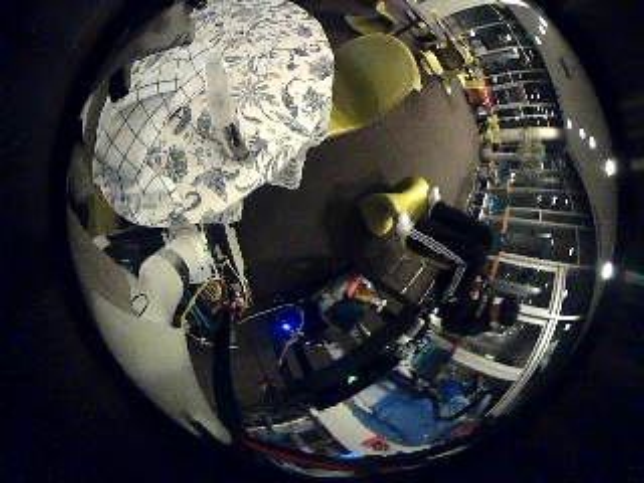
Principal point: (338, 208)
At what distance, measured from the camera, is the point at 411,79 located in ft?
1.851

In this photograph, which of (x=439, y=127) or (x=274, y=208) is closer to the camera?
(x=274, y=208)

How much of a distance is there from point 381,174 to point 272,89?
1.464 m

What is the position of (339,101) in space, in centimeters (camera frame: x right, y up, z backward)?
(-2.0, 60.7, -81.9)

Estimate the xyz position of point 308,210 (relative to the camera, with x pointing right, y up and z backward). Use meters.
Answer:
(-0.281, -0.069, -1.259)

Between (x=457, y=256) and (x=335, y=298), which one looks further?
(x=335, y=298)

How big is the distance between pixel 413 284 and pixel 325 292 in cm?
208.5

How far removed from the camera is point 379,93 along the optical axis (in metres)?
0.679

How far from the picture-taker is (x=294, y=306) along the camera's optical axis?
96.9 centimetres

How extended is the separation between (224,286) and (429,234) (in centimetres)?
130.7

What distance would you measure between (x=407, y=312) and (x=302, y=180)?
1194 mm

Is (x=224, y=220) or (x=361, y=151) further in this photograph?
(x=361, y=151)

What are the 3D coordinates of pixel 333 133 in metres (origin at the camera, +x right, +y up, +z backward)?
(-0.050, 0.361, -0.766)

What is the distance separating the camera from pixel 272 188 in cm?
108.8

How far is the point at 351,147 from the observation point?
1.427 meters

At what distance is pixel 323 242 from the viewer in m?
1.349

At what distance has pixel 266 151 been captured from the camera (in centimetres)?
34.1

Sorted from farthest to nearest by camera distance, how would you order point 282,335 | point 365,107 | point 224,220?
1. point 282,335
2. point 365,107
3. point 224,220

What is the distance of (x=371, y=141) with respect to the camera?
1.548 m

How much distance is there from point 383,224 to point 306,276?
3.318 feet

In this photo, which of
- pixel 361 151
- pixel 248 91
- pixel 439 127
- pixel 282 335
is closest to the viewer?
pixel 248 91

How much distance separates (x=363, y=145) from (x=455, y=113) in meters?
3.505

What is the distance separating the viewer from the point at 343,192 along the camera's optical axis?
4.663ft
